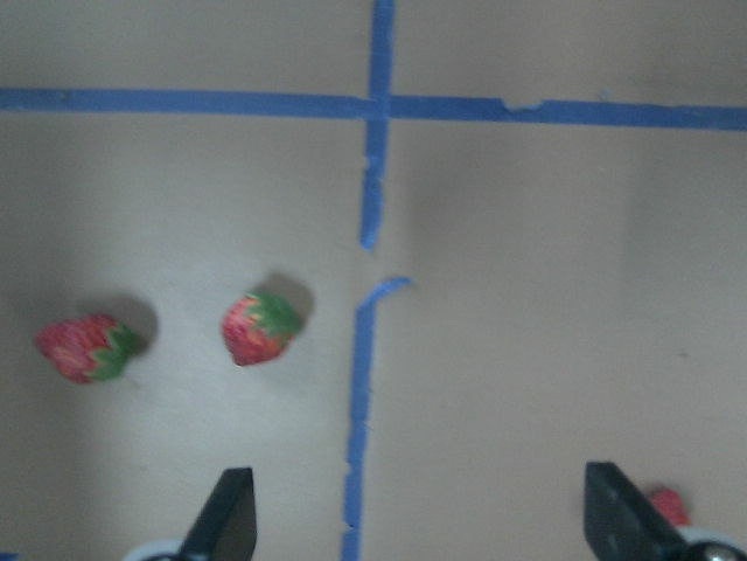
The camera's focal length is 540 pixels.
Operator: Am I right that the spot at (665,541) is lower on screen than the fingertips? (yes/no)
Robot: Yes.
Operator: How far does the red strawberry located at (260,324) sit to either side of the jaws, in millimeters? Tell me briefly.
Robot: For the red strawberry located at (260,324): 61 millimeters to the left.
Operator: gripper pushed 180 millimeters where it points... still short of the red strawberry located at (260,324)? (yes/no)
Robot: No
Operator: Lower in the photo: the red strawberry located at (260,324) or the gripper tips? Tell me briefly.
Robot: The gripper tips are lower in the photo.
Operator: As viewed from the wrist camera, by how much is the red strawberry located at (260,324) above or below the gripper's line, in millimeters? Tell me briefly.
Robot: Roughly 33 millimeters up.
